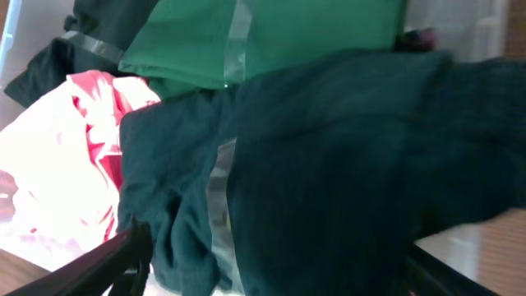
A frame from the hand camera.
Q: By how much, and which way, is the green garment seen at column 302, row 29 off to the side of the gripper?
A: The TCP must translate sideways to align with the green garment seen at column 302, row 29, by 2.3 centimetres to the right.
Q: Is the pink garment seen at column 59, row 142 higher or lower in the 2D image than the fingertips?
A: In the 2D image, the pink garment seen at column 59, row 142 appears higher than the fingertips.
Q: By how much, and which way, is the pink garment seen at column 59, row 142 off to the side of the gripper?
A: The TCP must translate sideways to align with the pink garment seen at column 59, row 142, by 14.8 centimetres to the left.
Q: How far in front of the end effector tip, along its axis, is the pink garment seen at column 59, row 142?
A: The fingertips would draw even with the pink garment seen at column 59, row 142 after a forward move of 10.5 centimetres.
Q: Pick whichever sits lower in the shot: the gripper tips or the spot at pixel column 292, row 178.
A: In the shot, the gripper tips appear lower than the spot at pixel column 292, row 178.
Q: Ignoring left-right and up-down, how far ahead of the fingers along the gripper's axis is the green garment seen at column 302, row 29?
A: Measured along the approach axis, the fingertips are short of the green garment seen at column 302, row 29 by 9.3 centimetres.
